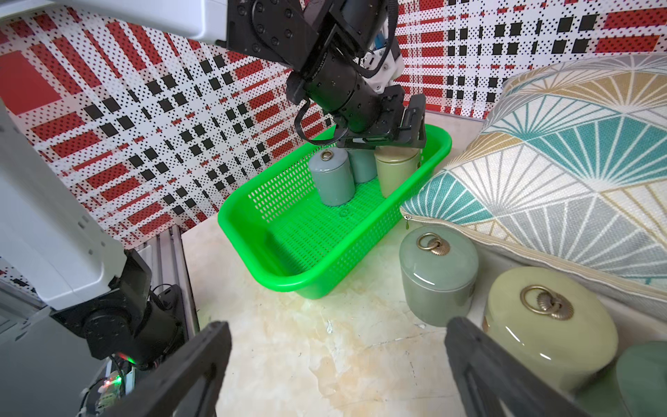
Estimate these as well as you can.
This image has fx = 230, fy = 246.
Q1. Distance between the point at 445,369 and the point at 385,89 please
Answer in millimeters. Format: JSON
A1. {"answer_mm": 321}

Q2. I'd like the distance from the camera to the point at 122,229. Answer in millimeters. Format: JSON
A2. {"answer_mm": 513}

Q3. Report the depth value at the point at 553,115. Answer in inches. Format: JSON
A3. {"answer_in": 9.6}

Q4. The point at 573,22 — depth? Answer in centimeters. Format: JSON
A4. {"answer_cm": 40.9}

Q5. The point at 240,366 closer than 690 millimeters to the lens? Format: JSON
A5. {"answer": true}

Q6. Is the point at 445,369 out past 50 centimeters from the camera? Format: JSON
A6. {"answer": false}

